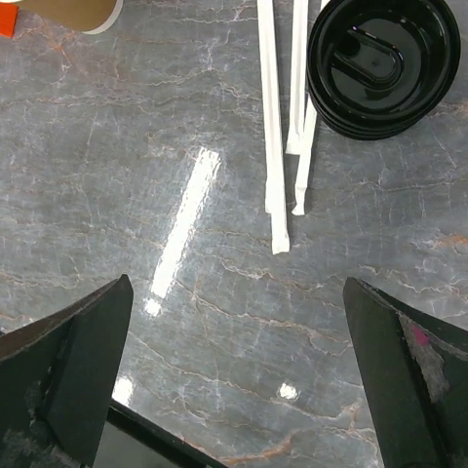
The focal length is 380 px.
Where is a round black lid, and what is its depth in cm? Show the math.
Pixel: (383, 58)
Endpoints: (307, 70), (456, 70)
Size in the image = 456 - 307 = 149 px
Real size ≈ 9.0 cm
Distance from the camera = focal length * real size / size in the image = 380 * 9.0 / 149 = 23.0 cm
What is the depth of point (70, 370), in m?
0.097
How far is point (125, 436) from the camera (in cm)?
38.0
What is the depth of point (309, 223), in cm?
31.5
